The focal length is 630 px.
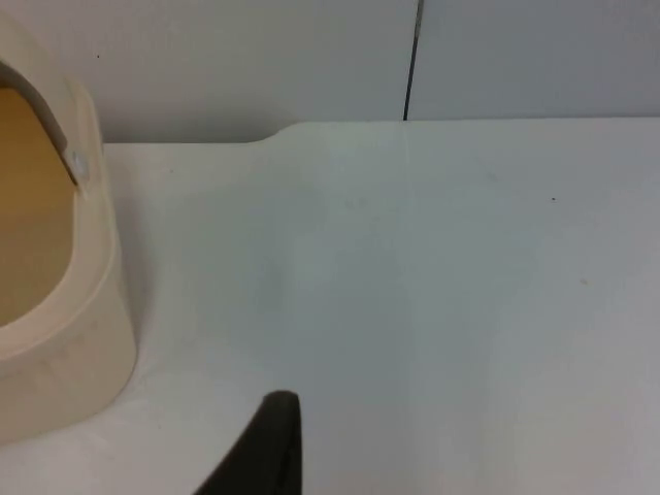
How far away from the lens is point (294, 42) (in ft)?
1.889

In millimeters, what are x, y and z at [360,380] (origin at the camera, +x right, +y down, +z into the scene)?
(24, 86, 474)

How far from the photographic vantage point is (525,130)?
25.34 inches

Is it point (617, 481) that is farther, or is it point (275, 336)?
point (275, 336)

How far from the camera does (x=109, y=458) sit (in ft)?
1.438

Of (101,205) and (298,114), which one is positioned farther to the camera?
(298,114)

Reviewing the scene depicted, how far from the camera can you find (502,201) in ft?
1.916

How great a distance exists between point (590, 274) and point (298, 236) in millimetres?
251

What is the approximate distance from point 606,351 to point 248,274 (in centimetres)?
29.3

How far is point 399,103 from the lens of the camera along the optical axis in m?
0.634

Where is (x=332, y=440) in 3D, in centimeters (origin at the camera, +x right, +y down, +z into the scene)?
(0.3, 12.4, 44.6)

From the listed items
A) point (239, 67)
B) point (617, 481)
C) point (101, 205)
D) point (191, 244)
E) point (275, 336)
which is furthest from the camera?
point (239, 67)

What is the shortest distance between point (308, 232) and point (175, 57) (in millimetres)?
206

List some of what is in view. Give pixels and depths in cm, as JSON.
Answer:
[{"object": "box", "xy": [92, 308], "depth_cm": 36.0}]

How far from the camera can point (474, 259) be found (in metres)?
0.544

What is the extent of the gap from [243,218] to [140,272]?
10.3 cm

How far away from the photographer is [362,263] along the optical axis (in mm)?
540

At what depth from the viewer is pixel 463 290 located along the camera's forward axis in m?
0.524
